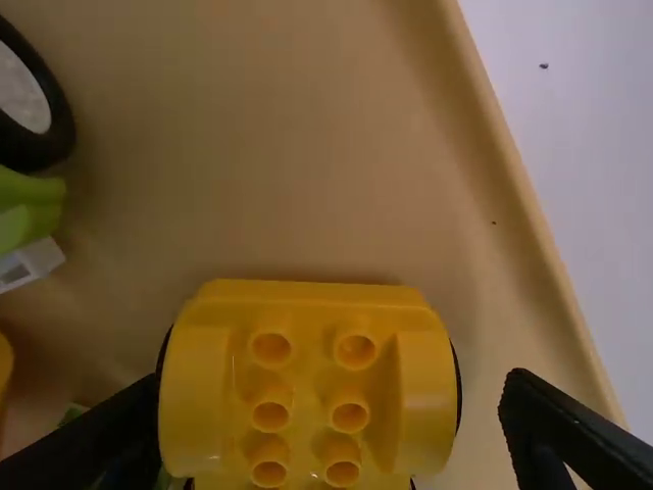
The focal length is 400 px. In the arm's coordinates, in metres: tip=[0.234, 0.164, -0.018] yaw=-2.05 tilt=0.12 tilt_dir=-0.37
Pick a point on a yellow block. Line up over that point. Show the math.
Yellow block: pixel (311, 383)
Going straight down, the gripper lands at: (337, 393)
Offset right in the image ≈ -0.006 m
Offset up in the image ≈ 0.011 m
Image right, in the arm's axes = (cos(yaw), sin(yaw)) = (cos(-2.05), sin(-2.05)) = (-0.461, -0.887)
Image up, in the arm's axes = (-sin(yaw), cos(yaw)) = (0.887, -0.461)
Move = offset right · image right + offset up · image up = -0.006 · (-0.461, -0.887) + 0.011 · (0.887, -0.461) = (0.013, 0.000) m
Goal = tip + move = (0.234, 0.164) + (0.013, 0.000) = (0.247, 0.164) m
Distance to move = √(0.013² + 0.000²) = 0.013 m
Lined up before the move (within 0.02 m)? 0.013 < 0.02, so yes
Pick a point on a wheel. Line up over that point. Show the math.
Wheel: pixel (22, 102)
Going straight down, the gripper lands at: (337, 393)
Offset right in the image ≈ -0.052 m
Offset up in the image ≈ 0.065 m
Image right, in the arm's axes = (cos(yaw), sin(yaw)) = (cos(-2.05), sin(-2.05)) = (-0.461, -0.887)
Image up, in the arm's axes = (-sin(yaw), cos(yaw)) = (0.887, -0.461)
Move = offset right · image right + offset up · image up = -0.052 · (-0.461, -0.887) + 0.065 · (0.887, -0.461) = (0.082, 0.016) m
Goal = tip + move = (0.234, 0.164) + (0.082, 0.016) = (0.316, 0.180) m
Distance to move = √(0.082² + 0.016²) = 0.084 m
Lined up before the move (within 0.02 m)? 0.084 ≥ 0.02, so no
